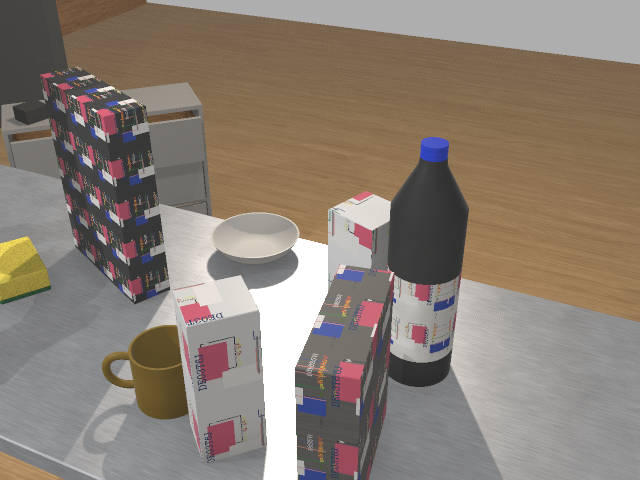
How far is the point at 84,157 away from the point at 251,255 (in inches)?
11.76

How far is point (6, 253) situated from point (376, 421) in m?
0.649

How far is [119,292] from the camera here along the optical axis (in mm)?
1084

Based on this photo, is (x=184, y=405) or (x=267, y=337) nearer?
(x=184, y=405)

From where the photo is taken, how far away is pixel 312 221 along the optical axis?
306.4 cm

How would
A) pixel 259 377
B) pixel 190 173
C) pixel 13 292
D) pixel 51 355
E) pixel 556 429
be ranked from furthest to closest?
pixel 190 173 > pixel 13 292 > pixel 51 355 > pixel 556 429 > pixel 259 377

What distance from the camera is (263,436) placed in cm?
81.9

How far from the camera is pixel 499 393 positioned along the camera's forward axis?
0.901 meters

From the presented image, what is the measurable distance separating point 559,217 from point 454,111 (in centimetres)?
122.8

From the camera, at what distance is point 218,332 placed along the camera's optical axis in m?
0.723

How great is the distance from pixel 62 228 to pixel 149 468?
57.5 centimetres

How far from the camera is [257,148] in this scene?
12.112 ft

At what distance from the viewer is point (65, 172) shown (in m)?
1.100

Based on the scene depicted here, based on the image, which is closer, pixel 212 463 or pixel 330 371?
pixel 330 371

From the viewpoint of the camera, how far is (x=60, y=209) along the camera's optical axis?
130.0 cm

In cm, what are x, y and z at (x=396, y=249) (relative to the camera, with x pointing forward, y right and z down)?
(82.9, 8.7, 1.1)

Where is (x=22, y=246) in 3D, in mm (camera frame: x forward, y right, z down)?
(1124, -458, 10)

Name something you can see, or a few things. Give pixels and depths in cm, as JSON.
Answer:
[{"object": "bowl", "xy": [255, 237], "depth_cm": 120.9}]
